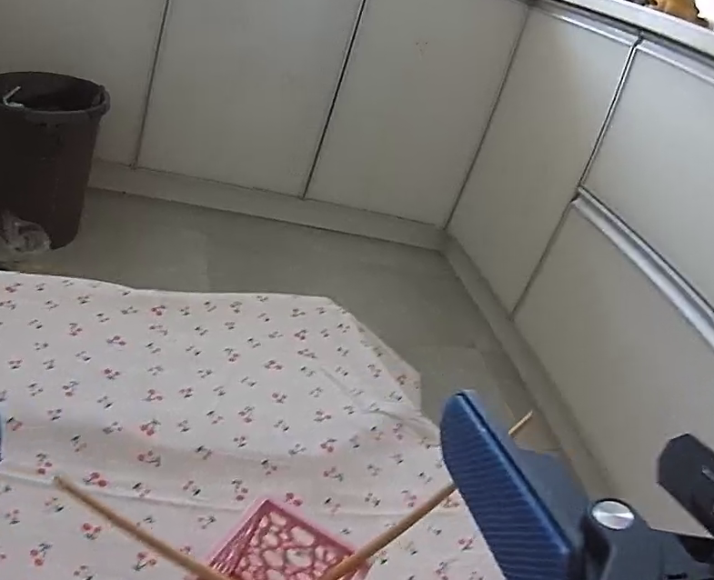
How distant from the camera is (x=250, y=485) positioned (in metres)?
0.416

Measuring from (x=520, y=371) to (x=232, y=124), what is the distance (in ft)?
2.714

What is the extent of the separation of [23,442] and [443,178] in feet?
3.959

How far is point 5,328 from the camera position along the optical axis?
1.429ft

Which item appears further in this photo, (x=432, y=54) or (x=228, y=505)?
(x=432, y=54)

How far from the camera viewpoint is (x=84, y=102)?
0.965 m

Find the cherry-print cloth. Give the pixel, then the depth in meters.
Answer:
[88, 372], 0.436 meters

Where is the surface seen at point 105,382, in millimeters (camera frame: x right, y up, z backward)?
(-208, -81, -434)

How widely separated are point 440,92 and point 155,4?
0.669 m

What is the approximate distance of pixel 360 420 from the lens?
0.514 metres

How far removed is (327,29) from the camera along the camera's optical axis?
1098 mm

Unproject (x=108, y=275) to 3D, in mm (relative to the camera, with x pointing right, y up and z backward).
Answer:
(-460, 23, -976)

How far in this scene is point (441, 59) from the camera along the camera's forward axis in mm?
1205

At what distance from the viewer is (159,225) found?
1176 millimetres

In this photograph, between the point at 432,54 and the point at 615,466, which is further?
the point at 432,54

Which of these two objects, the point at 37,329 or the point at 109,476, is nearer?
the point at 109,476

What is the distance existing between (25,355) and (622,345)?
883 mm

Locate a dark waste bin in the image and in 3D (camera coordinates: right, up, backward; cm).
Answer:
(43, 154), at (-52.2, 22.9, -81.9)

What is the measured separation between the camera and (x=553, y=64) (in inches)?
43.56
